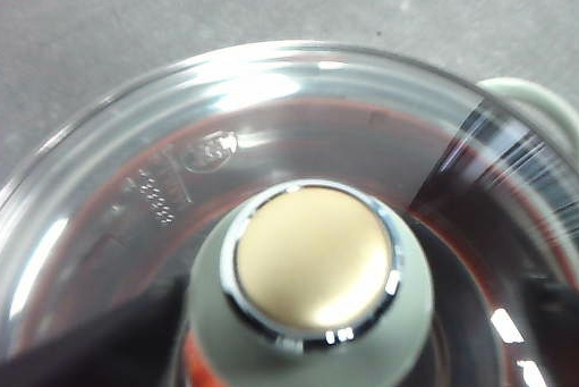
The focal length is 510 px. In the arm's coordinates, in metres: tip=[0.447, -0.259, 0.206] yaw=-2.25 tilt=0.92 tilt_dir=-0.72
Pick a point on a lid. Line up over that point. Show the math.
Lid: at (397, 150)
Going straight down, the gripper lands at: (355, 288)
Offset right in the picture ≈ 0.024 m
Offset up in the picture ≈ 0.098 m
Picture right, in the arm's axes = (cos(yaw), sin(yaw)) = (cos(-2.25), sin(-2.25)) = (-0.628, -0.778)
Picture up, in the arm's axes = (-sin(yaw), cos(yaw)) = (0.778, -0.628)
Move = offset right · picture right + offset up · picture up = 0.024 · (-0.628, -0.778) + 0.098 · (0.778, -0.628) = (0.061, -0.080) m
Goal = tip + move = (0.447, -0.259) + (0.061, -0.080) = (0.508, -0.339) m
Length of the move = √(0.061² + (-0.080)²) = 0.101 m
Lined up before the move (within 0.02 m)? 0.101 ≥ 0.02, so no
